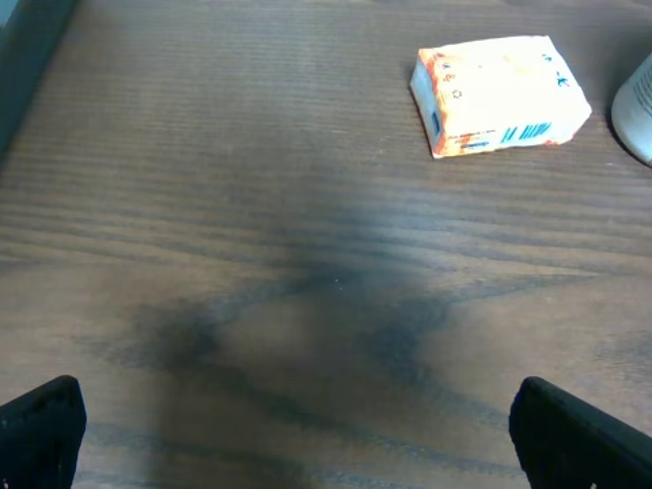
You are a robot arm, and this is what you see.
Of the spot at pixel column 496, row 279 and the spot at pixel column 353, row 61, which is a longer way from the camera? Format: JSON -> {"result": "spot at pixel column 353, row 61"}
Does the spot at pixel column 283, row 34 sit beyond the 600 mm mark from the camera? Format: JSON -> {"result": false}
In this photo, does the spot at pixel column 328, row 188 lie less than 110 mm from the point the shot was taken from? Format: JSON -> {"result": false}
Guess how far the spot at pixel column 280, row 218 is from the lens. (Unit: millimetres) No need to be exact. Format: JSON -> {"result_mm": 212}
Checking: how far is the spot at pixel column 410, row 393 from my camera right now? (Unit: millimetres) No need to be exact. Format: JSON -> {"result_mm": 183}
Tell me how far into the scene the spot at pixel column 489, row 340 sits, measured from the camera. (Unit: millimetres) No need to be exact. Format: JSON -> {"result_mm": 195}
